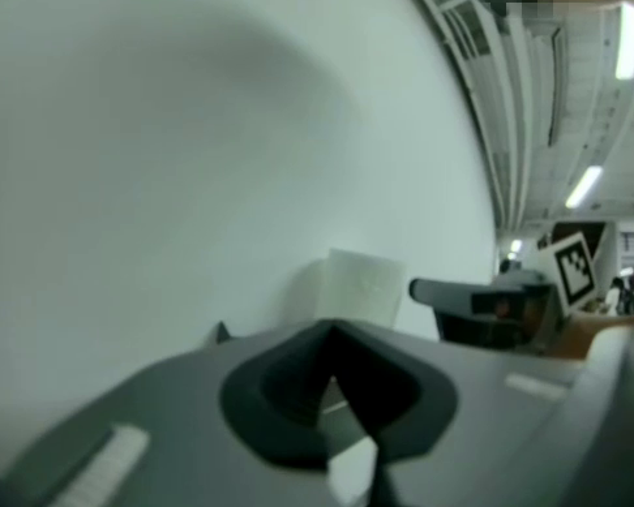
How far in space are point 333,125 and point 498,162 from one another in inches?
100.71

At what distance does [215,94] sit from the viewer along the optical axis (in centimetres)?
13.4

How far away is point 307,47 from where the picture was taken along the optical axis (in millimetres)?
176

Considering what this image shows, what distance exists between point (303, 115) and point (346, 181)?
102 mm

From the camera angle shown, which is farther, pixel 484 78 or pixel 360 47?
pixel 484 78

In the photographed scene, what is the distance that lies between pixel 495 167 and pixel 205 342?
8.535ft

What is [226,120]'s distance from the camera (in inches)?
5.75

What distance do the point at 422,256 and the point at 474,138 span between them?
1.423 meters

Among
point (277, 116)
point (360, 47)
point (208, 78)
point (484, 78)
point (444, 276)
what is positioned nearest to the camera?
point (208, 78)

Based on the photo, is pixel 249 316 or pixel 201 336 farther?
pixel 249 316

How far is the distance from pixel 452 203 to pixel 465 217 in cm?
28.6

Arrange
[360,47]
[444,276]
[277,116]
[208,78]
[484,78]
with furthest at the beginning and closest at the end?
[484,78] → [444,276] → [360,47] → [277,116] → [208,78]

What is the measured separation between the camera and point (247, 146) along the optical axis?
0.535 ft

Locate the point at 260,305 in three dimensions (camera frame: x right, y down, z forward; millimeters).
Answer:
(-57, 53, 196)

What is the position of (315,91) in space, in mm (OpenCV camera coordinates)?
(-5, -202, 197)

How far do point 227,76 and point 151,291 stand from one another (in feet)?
0.666

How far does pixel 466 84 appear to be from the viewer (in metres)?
0.789

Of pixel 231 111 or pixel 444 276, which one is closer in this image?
pixel 231 111

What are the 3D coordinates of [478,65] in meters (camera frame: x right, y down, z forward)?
(1.055, -1.194, 0.682)

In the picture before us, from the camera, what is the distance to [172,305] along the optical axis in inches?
5.69

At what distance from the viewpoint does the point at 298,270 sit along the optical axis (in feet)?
0.717

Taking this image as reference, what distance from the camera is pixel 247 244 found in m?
0.179

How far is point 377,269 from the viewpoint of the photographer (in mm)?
173
